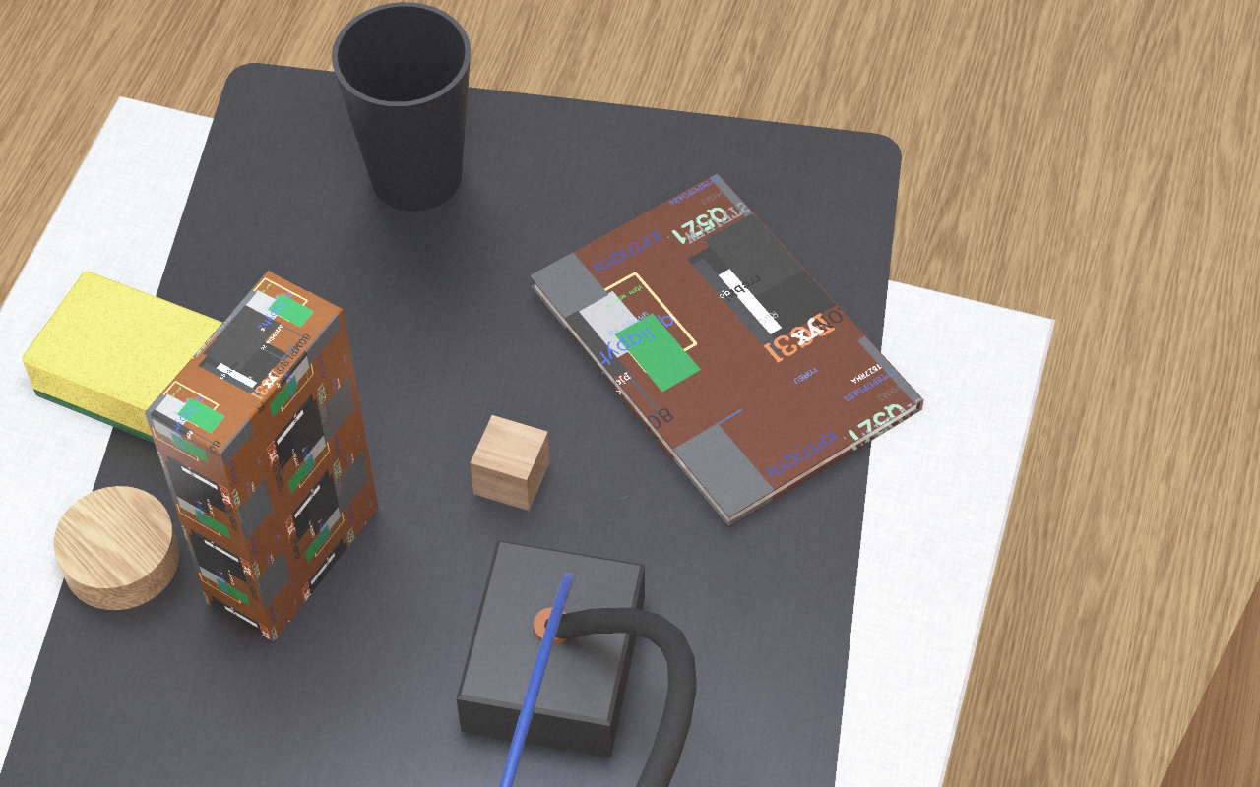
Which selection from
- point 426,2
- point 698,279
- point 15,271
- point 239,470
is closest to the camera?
point 239,470

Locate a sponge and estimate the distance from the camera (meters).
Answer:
[113,351], 1.169 meters

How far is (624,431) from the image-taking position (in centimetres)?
118.4

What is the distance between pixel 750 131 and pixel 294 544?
1.256ft

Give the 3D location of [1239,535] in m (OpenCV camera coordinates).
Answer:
(0.551, 0.129, 2.054)

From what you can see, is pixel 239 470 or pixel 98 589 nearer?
pixel 239 470

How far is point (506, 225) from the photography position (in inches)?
49.55

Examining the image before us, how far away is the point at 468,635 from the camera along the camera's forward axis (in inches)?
44.04

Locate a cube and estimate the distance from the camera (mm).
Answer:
(510, 462), 1138 mm

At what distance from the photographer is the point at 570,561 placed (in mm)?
1097

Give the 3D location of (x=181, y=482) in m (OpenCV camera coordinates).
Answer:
(-0.201, 0.040, 1.021)

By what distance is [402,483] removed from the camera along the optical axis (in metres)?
1.17

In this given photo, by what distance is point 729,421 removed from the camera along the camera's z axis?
1175 millimetres

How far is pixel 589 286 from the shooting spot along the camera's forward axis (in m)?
1.22

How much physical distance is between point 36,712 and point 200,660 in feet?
0.27

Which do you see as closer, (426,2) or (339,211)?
(339,211)

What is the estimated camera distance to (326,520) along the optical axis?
110.5cm

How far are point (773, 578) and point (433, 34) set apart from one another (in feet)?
1.14

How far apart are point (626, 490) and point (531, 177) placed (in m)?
0.21
